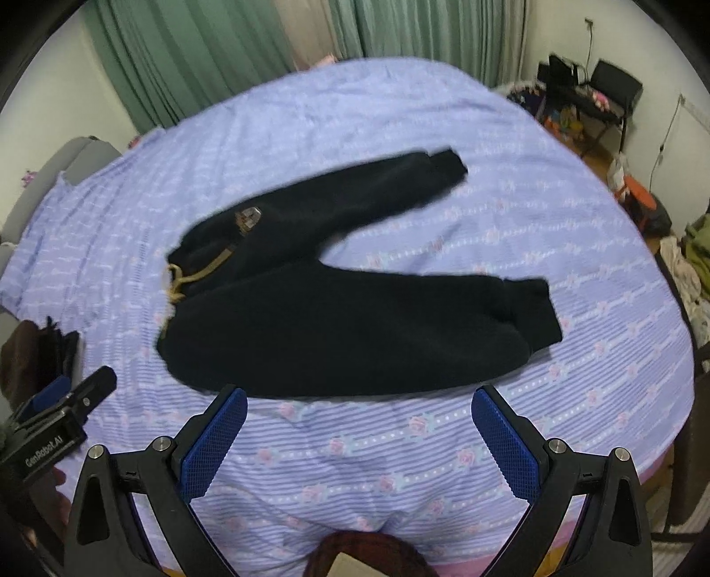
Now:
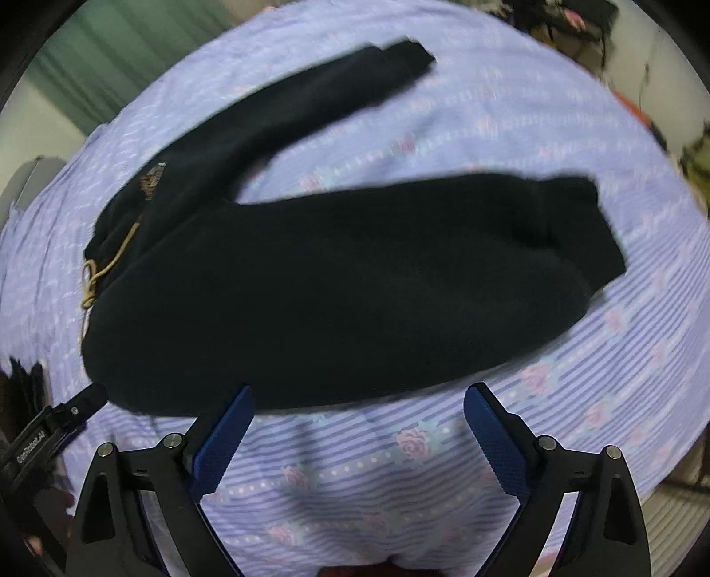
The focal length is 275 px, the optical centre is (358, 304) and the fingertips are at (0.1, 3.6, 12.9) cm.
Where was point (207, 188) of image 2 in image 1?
[299, 246]
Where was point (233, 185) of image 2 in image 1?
[318, 247]
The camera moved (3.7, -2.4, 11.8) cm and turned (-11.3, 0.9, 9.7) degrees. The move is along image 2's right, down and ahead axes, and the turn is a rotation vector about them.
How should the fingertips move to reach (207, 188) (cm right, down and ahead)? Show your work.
In image 1: (299, 246)
Lens distortion: too large to triangulate
Depth ≈ 20.1 cm
Right of the camera ≈ -13.5 cm
Down from the camera ≈ -10.3 cm
From the fingertips = (right, down, depth) - fingertips = (-13.5, -10.3, 20.1) - (0.1, 3.6, 12.9) = (-13.6, -13.9, 7.2) cm
If I closed now, would that point be between the fingertips? no
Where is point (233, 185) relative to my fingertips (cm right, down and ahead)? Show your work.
In image 1: (318, 247)
Lens distortion: too large to triangulate
Depth ≈ 21.0 cm
Right of the camera ≈ -11.2 cm
Down from the camera ≈ -10.7 cm
From the fingertips = (right, down, depth) - fingertips = (-11.2, -10.7, 21.0) - (0.1, 3.6, 12.9) = (-11.3, -14.3, 8.1) cm
If I closed now, would that point be between the fingertips? no
